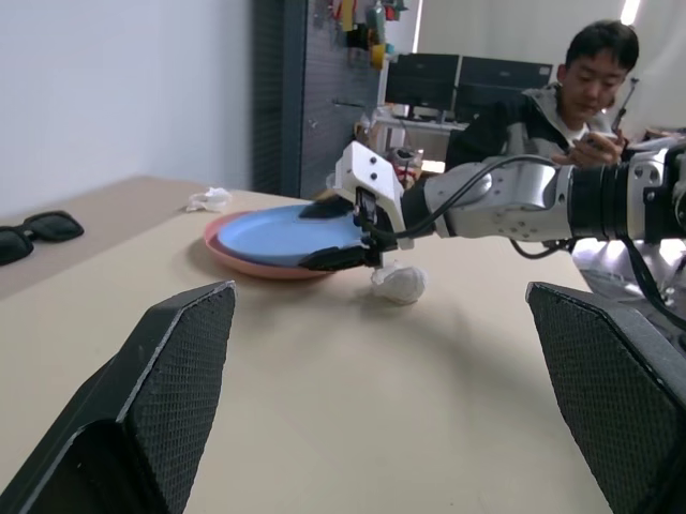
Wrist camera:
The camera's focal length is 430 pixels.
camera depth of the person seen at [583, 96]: 110 cm
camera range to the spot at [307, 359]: 35 cm
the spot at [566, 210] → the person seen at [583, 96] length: 98 cm
